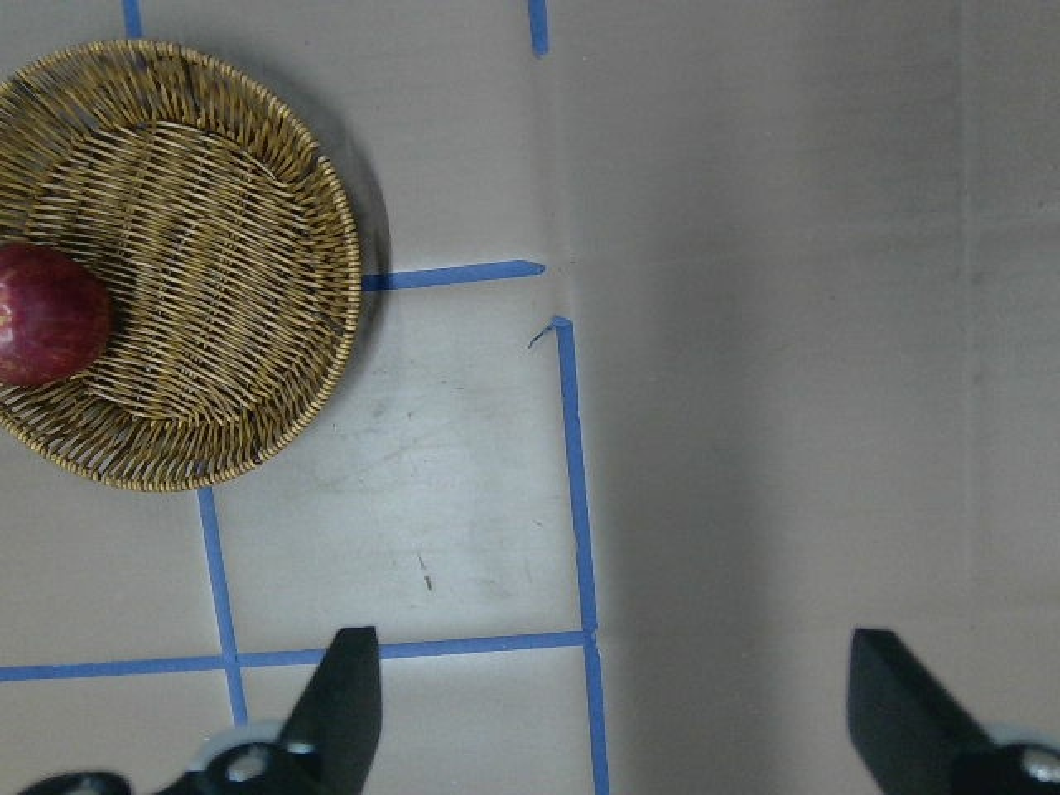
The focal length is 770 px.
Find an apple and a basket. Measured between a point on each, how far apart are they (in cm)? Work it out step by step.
Apple: at (53, 302), depth ≈ 41.5 cm
Basket: at (153, 164), depth ≈ 45.2 cm
Difference in the image plane ≈ 9.3 cm
Depth difference = 45.2 - 41.5 = 3.7 cm
Distance = √(difference in the image plane² + depth difference²) = √(9.3² + 3.7²) = 10.0 cm
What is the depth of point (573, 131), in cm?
44.7
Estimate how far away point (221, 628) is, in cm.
50.3
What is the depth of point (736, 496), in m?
0.476
